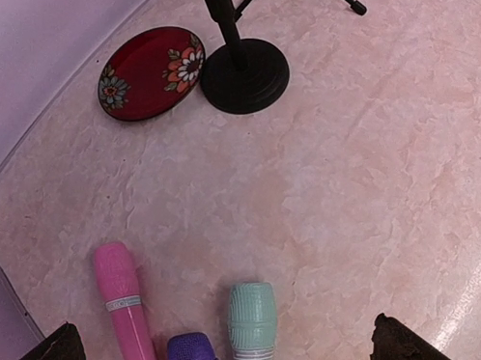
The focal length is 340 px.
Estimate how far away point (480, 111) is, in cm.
31.9
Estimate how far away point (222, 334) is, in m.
0.32
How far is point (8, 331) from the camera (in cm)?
36.8
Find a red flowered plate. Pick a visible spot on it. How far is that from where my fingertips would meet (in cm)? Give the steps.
Where the fingertips would meet: at (228, 344), depth ≈ 9.4 cm
Red flowered plate: at (149, 75), depth ≈ 44.8 cm
Forward = object depth − fingertip depth = 44.8 − 9.4 = 35.4 cm
Right of the fingertips ≈ -10.4 cm
Down from the fingertips ≈ -18.7 cm
Distance = √(forward² + right² + down²) = √(35.4² + (-10.4)² + (-18.7)²) = 41.4 cm
